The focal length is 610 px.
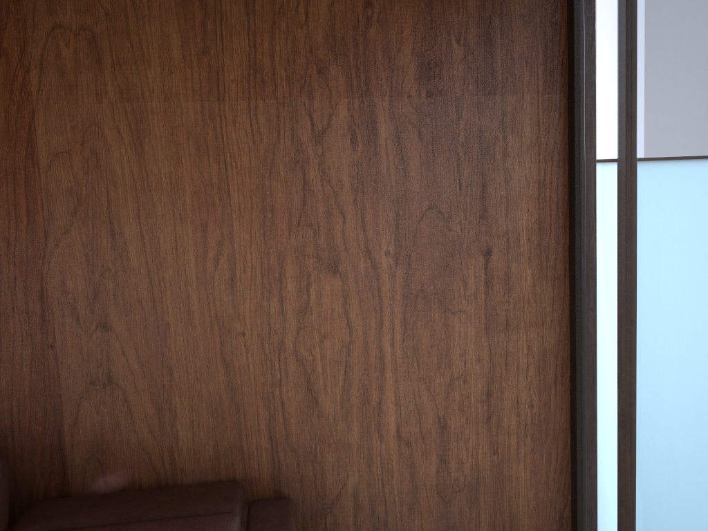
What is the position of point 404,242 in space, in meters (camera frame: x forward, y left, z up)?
(2.01, -0.13, 0.09)

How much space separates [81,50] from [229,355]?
1.02m

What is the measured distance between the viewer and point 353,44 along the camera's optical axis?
192 cm

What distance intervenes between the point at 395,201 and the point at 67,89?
1.05 m

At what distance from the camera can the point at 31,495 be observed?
192 centimetres

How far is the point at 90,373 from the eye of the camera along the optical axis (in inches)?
75.2

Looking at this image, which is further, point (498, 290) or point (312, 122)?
point (498, 290)

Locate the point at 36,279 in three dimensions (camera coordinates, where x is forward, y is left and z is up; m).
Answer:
(1.86, 1.00, -0.03)

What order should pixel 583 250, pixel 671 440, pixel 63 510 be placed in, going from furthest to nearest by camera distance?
pixel 583 250
pixel 63 510
pixel 671 440

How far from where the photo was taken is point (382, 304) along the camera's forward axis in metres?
2.02

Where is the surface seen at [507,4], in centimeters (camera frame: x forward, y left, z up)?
(197, -46, 85)

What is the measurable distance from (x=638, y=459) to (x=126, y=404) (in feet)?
5.10

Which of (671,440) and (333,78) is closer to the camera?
(671,440)

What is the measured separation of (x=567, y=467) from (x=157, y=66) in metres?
1.90

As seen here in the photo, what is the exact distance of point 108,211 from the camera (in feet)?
6.14

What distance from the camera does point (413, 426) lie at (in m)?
2.07

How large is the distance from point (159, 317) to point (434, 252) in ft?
2.97

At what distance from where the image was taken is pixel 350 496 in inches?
81.2

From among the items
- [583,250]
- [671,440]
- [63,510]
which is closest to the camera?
[671,440]

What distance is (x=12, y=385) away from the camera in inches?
74.1

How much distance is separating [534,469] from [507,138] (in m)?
1.15

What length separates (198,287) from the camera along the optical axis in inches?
76.0
